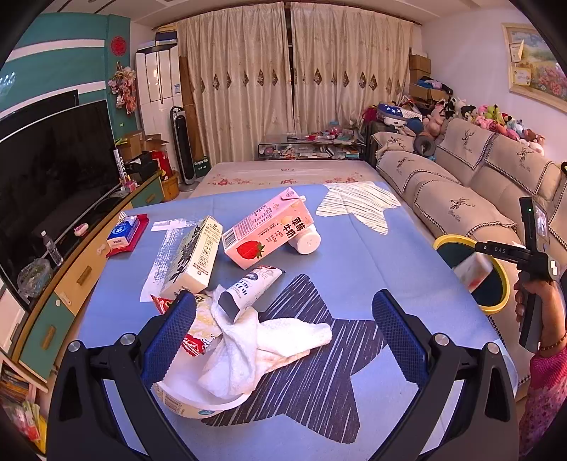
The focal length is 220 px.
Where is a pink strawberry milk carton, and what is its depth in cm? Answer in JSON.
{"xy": [269, 229], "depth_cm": 28.5}
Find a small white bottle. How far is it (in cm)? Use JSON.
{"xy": [307, 241], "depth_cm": 31.0}
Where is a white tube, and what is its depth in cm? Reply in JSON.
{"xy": [250, 289], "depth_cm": 21.0}
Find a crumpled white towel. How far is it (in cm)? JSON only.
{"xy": [269, 340], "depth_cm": 19.6}
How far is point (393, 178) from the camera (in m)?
1.66
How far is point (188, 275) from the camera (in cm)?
21.9
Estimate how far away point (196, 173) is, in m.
2.41
